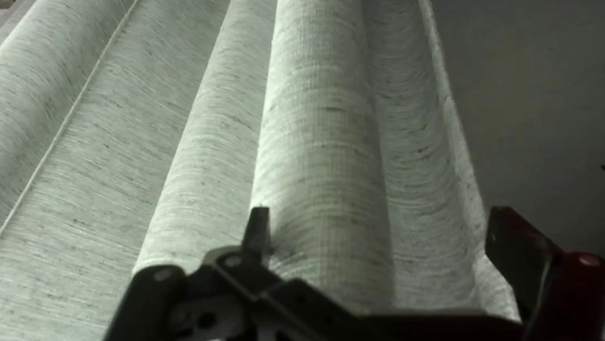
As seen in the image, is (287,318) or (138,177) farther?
(138,177)

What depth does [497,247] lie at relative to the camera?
0.496 ft

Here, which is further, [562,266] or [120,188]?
[120,188]

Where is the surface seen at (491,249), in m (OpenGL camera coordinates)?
(0.073, -0.030, -0.156)

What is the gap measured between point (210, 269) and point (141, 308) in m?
0.03

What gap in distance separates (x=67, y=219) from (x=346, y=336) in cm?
38.5

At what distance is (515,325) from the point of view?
9.3 centimetres

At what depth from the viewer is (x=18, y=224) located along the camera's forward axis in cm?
36.0

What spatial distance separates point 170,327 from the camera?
96 mm

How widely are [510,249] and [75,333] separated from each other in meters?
0.35

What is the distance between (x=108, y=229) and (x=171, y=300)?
0.35 m

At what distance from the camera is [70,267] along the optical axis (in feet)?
1.20

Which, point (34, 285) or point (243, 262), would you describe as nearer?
point (243, 262)

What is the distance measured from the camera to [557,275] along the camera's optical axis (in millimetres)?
106

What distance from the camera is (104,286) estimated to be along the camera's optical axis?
371 millimetres

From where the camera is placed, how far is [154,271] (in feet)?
0.35

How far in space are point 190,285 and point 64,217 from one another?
337mm

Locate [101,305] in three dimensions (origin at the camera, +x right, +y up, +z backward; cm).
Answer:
(-18.1, -12.2, -36.1)

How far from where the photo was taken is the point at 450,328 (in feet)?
0.30

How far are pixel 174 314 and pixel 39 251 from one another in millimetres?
331

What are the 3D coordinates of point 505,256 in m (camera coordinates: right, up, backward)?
(0.073, -0.031, -0.145)
